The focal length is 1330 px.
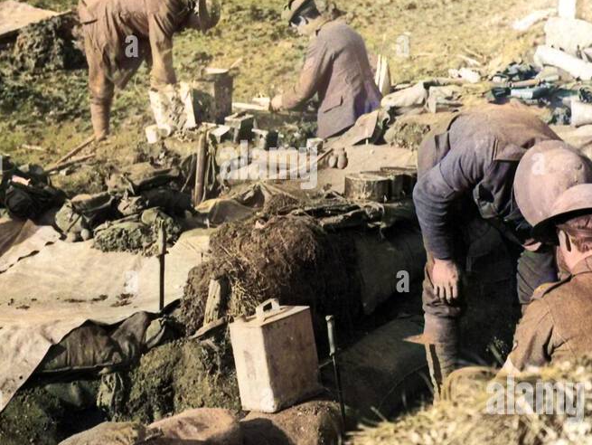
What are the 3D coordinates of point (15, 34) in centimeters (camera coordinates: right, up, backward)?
(-284, 190, -1342)

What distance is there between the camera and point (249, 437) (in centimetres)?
586

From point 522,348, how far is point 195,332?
2.56m

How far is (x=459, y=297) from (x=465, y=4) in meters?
7.89

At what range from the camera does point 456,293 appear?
6710 mm

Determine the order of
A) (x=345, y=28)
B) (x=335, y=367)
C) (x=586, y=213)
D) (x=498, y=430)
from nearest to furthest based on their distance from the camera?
(x=498, y=430), (x=586, y=213), (x=335, y=367), (x=345, y=28)

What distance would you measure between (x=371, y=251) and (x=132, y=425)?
242 cm

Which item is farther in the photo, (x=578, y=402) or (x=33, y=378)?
(x=33, y=378)

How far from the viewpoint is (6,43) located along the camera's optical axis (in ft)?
44.1

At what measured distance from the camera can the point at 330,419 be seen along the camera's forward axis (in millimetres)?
6031

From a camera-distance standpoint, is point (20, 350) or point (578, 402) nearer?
point (578, 402)

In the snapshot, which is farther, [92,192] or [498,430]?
[92,192]

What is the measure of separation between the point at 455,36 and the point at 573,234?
27.7 ft

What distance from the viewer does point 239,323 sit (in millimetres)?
6049

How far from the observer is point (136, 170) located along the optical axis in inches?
350

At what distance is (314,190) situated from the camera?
8.36 meters

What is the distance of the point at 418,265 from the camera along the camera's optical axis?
26.2 ft

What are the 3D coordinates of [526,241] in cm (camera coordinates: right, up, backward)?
(108, -9, -626)

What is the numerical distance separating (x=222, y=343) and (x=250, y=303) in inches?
10.7

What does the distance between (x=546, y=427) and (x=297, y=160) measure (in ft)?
16.0

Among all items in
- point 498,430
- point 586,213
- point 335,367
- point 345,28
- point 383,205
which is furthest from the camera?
point 345,28

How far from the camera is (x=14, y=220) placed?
8846mm

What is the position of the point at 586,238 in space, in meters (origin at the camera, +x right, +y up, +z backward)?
(1.12, -0.06, -5.17)
